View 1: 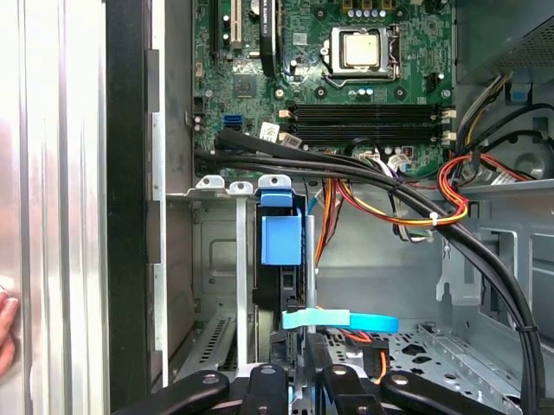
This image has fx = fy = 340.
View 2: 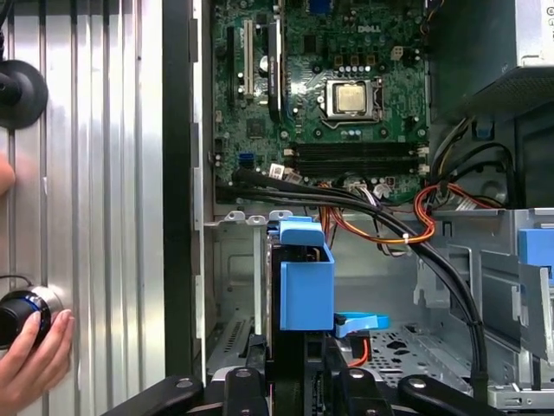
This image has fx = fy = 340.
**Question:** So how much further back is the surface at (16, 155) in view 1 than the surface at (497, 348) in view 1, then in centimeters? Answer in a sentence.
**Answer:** The surface at (16, 155) in view 1 is farther by 7.5 centimeters.

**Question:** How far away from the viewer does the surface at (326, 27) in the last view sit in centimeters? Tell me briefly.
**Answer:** Close to 39.3 centimeters.

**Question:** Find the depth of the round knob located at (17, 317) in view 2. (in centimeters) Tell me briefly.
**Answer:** 36.7 centimeters from the camera.

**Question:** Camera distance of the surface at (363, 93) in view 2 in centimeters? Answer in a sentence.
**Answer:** The camera is 38.7 centimeters from the surface at (363, 93) in view 2.

